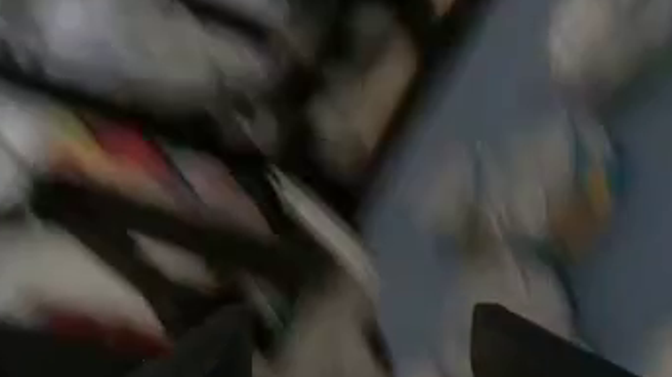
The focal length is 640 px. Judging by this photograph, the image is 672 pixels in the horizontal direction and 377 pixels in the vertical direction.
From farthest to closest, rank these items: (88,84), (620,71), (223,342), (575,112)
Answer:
(88,84), (575,112), (620,71), (223,342)

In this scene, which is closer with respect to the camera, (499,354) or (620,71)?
(499,354)

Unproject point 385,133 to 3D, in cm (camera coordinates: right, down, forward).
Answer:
(5.2, -5.8, 68.8)

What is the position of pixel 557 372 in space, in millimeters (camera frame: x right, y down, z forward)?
(27, 23, 79)

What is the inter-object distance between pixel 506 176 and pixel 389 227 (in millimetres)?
230

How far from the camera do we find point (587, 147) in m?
0.34

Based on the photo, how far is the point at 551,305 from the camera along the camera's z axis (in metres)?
0.33

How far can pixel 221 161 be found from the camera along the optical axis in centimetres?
66.1

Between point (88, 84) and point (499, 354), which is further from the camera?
point (88, 84)

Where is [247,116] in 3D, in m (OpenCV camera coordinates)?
(-0.093, -0.075, 0.659)

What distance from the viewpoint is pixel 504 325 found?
0.310 feet

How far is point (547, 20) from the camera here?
471 mm

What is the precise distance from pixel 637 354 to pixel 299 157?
0.45m

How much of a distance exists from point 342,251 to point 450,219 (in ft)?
0.73

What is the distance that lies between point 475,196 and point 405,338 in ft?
0.47

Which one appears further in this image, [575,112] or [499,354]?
[575,112]

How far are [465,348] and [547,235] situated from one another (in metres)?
0.08

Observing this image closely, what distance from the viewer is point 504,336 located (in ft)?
0.29

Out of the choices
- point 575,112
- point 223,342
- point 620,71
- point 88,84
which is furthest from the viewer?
point 88,84

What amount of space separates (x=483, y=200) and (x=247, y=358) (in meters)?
0.33

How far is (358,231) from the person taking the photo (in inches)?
26.70

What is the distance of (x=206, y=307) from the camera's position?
2.725 feet

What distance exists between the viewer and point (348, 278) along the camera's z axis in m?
0.66
